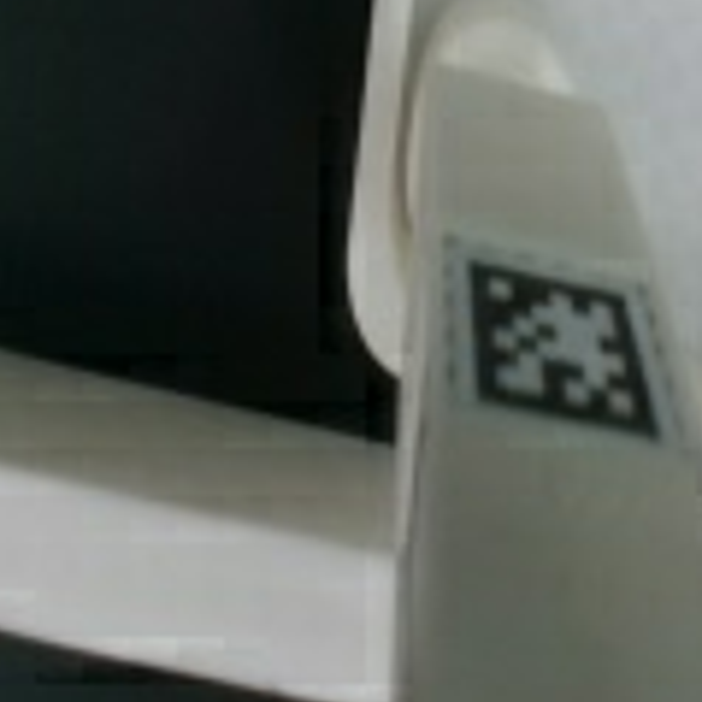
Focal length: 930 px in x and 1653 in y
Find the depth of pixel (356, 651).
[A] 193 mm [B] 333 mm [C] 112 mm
A

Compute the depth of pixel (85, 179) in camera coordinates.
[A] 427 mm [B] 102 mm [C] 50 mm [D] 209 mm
D

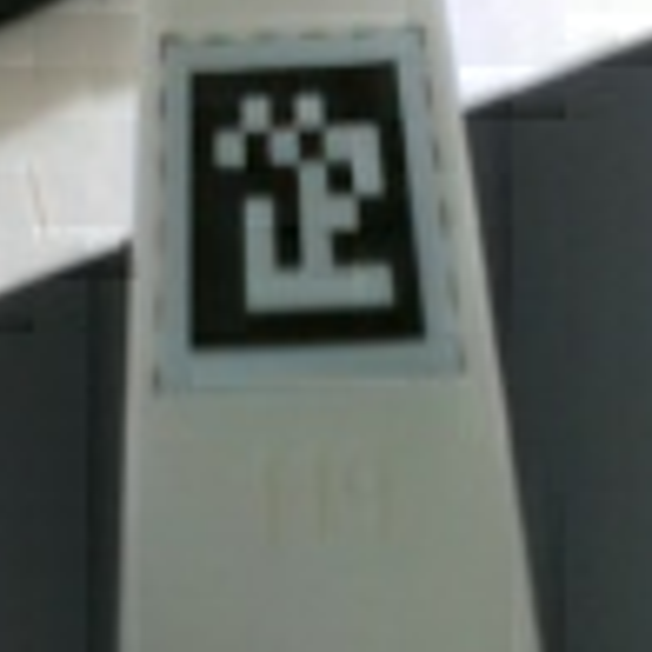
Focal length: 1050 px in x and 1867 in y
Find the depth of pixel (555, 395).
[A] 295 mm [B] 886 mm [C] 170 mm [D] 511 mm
A

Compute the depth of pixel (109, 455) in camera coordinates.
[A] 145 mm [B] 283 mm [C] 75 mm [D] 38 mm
B

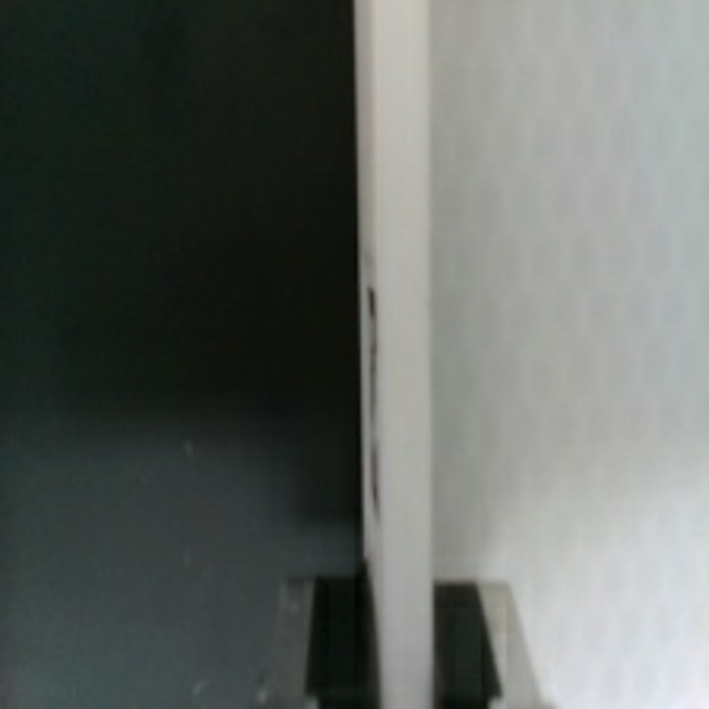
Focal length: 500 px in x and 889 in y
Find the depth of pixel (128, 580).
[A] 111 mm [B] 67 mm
A

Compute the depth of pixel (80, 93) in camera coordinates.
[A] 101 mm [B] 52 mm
A

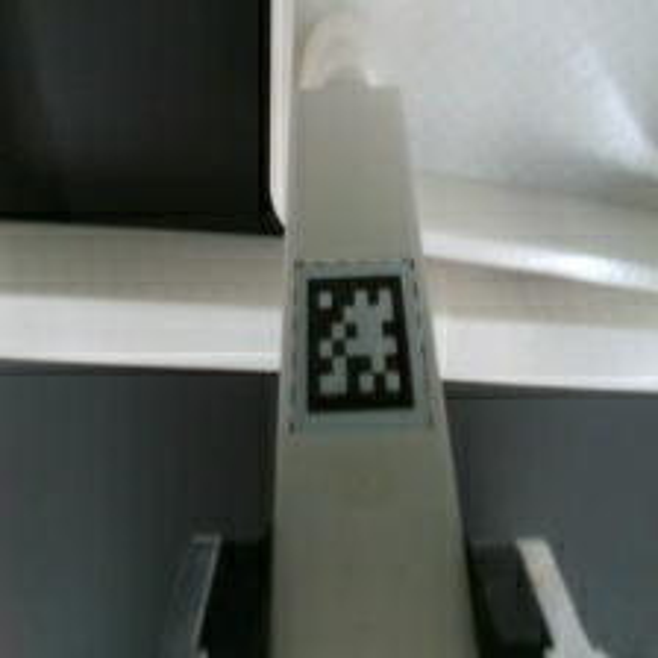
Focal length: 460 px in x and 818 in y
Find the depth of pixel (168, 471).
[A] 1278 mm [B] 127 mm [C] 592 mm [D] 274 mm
D

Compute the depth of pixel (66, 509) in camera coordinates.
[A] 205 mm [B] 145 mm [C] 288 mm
C

